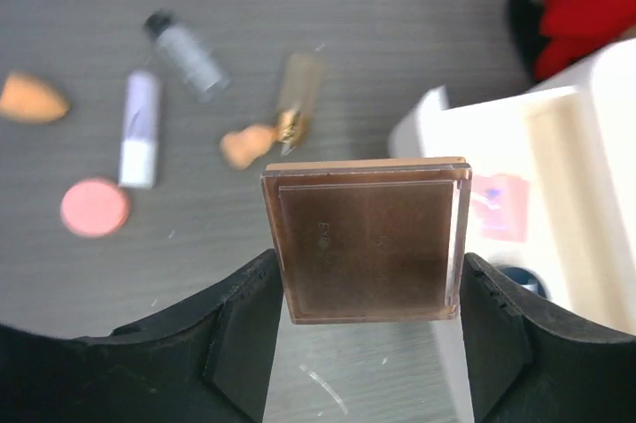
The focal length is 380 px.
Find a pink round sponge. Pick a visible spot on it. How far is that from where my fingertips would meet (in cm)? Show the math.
Where the fingertips would meet: pixel (368, 260), depth ≈ 14.9 cm
Pink round sponge: pixel (94, 208), depth ≈ 37.3 cm
Forward = object depth − fingertip depth = 37.3 − 14.9 = 22.4 cm
Right of the fingertips ≈ -27.3 cm
Down from the fingertips ≈ -2.4 cm
Straight-line distance = √(forward² + right² + down²) = √(22.4² + (-27.3)² + (-2.4)²) = 35.4 cm
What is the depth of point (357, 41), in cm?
46.1
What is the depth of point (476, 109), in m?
0.25
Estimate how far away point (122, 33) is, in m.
0.40
